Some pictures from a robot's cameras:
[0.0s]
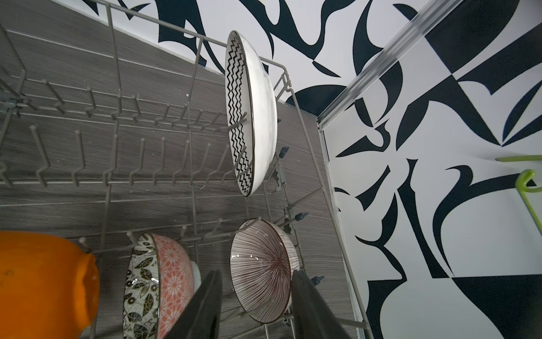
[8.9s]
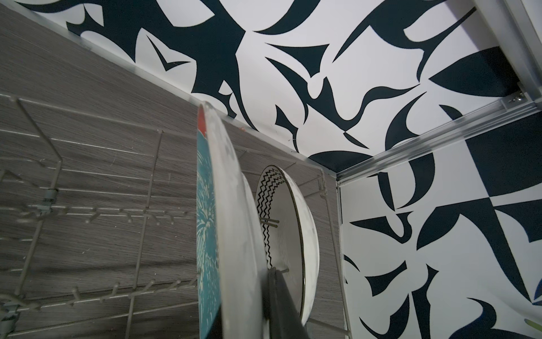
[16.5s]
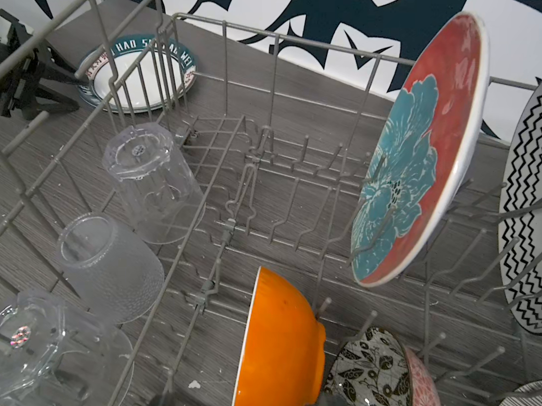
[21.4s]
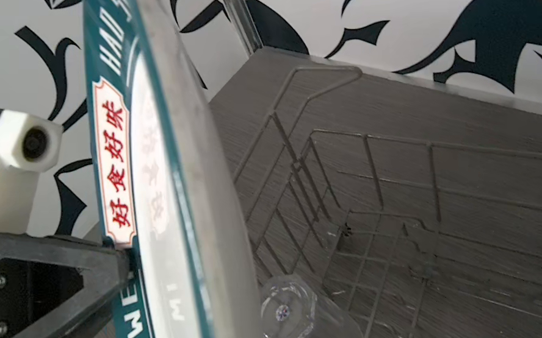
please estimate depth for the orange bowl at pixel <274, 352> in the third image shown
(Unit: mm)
About 203 mm.
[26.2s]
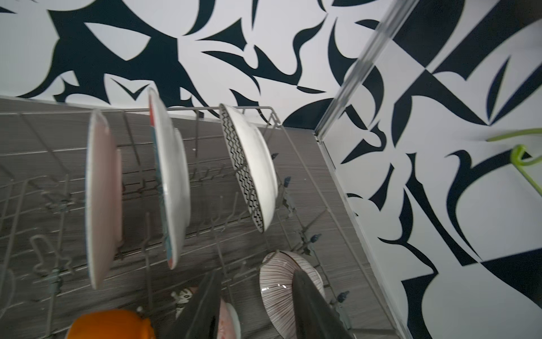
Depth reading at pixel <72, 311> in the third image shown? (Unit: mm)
About 229 mm.
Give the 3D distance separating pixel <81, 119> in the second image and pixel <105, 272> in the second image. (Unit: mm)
About 230 mm.
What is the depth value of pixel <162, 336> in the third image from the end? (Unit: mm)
About 338 mm.
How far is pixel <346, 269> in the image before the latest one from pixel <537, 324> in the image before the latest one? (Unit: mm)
About 197 mm.
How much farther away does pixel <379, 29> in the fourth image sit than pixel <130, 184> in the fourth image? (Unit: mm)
About 467 mm.
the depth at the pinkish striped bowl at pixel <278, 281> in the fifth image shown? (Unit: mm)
About 299 mm.
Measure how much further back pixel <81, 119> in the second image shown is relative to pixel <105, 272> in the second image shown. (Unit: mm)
About 48 mm.
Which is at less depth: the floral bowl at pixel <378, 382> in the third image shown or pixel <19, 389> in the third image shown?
Pixel <19, 389> in the third image shown.
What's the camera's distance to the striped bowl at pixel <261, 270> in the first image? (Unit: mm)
About 262 mm.
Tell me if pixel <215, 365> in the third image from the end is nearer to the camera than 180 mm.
No.
